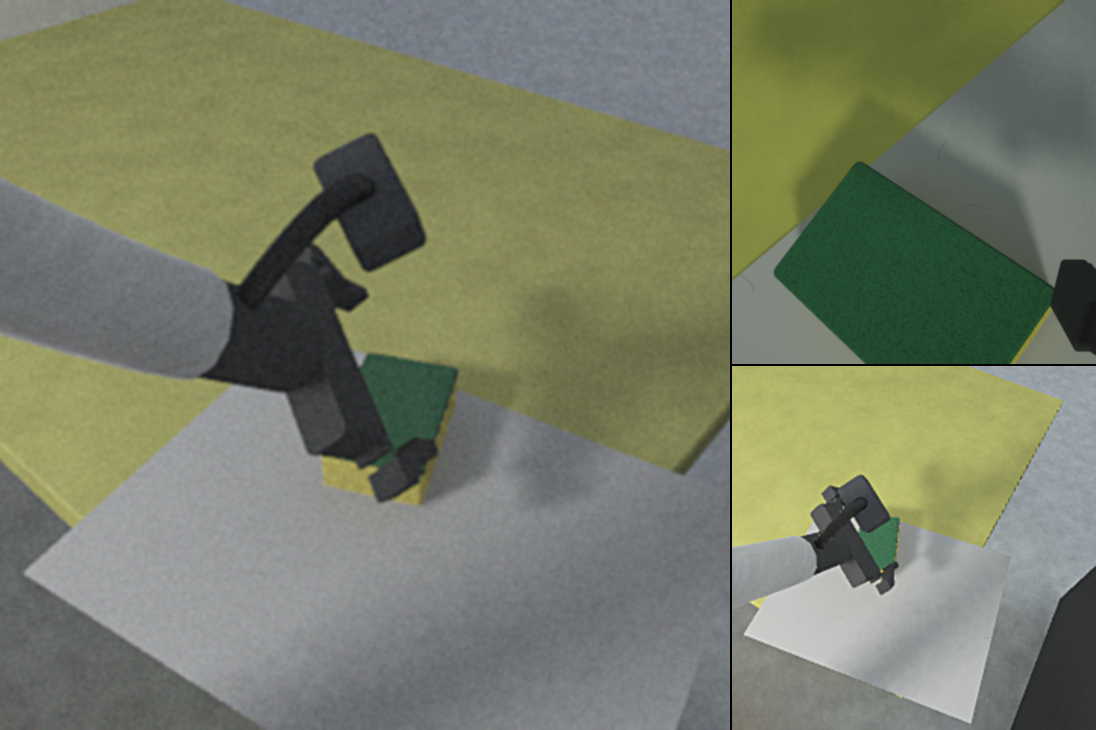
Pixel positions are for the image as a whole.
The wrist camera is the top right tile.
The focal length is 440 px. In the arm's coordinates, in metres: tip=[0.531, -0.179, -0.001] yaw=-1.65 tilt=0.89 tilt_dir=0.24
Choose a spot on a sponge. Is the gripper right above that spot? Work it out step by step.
Sponge: at (910, 280)
Where the gripper would land, going straight down: (921, 296)
Gap right in the picture ≈ -0.004 m
Gap up in the picture ≈ 0.007 m
Picture right, in the arm's axes = (cos(yaw), sin(yaw)) = (cos(-1.65), sin(-1.65)) = (-0.079, -0.997)
Picture up, in the arm's axes = (-sin(yaw), cos(yaw)) = (0.997, -0.079)
Move = gap right · picture right + gap up · picture up = -0.004 · (-0.079, -0.997) + 0.007 · (0.997, -0.079) = (0.007, 0.003) m
Goal = tip + move = (0.531, -0.179) + (0.007, 0.003) = (0.538, -0.176) m
Distance to move = √(0.007² + 0.003²) = 0.008 m
Lined up (within 0.02 m)? 0.008 < 0.02, so yes
